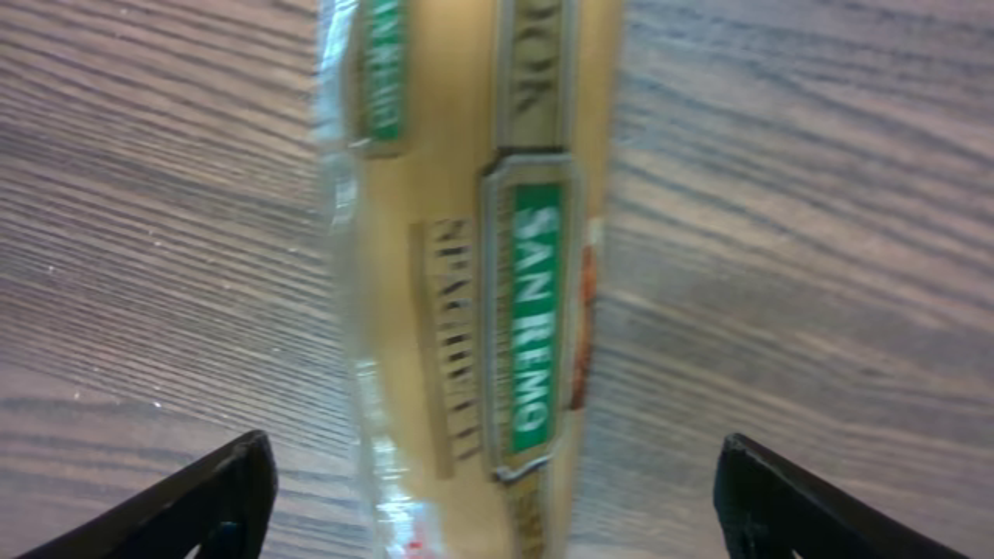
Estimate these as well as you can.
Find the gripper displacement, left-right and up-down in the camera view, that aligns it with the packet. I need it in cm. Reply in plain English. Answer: To line the gripper up with the packet, it should move 0.1 cm to the left and 5.6 cm up.
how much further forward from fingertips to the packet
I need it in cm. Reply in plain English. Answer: In the pointing direction, the distance still to close between the jaws and the packet is 2.8 cm.
